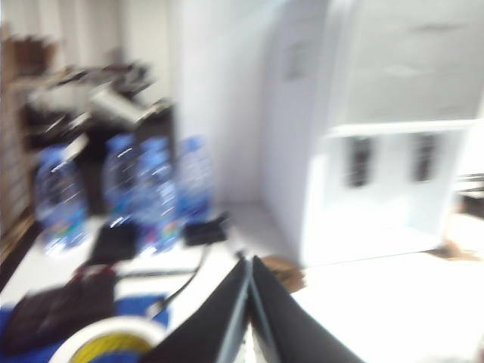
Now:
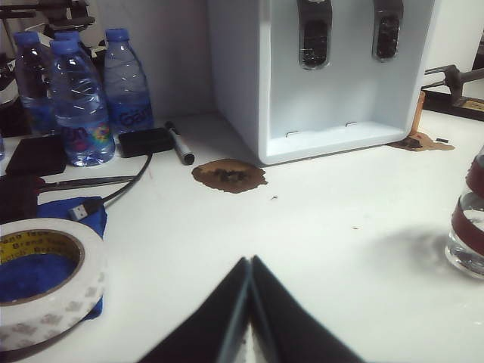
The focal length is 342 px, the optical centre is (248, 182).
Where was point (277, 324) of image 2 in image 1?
on the gripper
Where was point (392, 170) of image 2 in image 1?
[427, 281]
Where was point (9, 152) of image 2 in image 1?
[90, 233]
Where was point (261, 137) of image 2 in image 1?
[306, 242]
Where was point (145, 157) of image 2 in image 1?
[203, 249]
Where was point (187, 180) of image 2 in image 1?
hidden
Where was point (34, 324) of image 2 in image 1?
out of view
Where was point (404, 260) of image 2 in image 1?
out of view
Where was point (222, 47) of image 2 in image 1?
[275, 156]
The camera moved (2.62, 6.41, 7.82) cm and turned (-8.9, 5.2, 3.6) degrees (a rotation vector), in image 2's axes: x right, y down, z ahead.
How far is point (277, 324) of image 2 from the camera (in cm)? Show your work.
Match in image 1: it moves with the camera, so can't triangulate
Depth by eye ≈ 7.3 cm
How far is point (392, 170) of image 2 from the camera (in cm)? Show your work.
Match in image 1: (427, 281)
Lens distortion: small
Without the rotation = (427, 281) rotated by (8.9, -5.2, -3.6) degrees = (388, 213)
Shift in y = 213 - 170 = 43 px
Pixels from centre = 213 - 182 = 31 px
Depth = (focal length * move down - pixels from centre * move ahead) / shift = (342 * 6.41 - 31 * 7.82) / 43 = (2192.22 - 242.42) / 43 = 1949.8 / 43 = 45.3 cm
